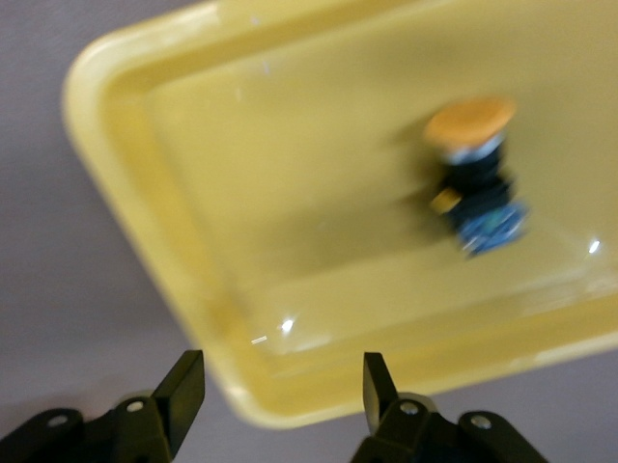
[request] Need the left-right offset of the yellow tray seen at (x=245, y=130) wrt the fingertips.
[reply] Left 2.3 cm
[request] Ignoring left-right and up-down, how far ahead of the fingers along the gripper's axis is the yellow tray?
[reply] 4.3 cm
